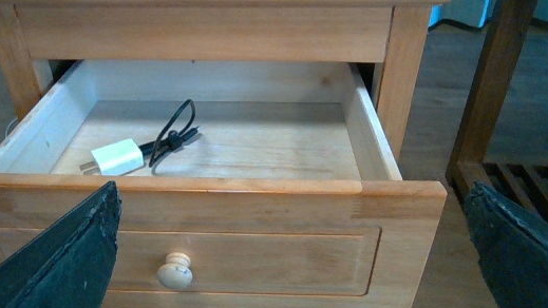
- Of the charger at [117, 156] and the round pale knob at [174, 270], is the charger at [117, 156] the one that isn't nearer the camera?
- yes
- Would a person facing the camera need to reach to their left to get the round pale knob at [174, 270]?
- no
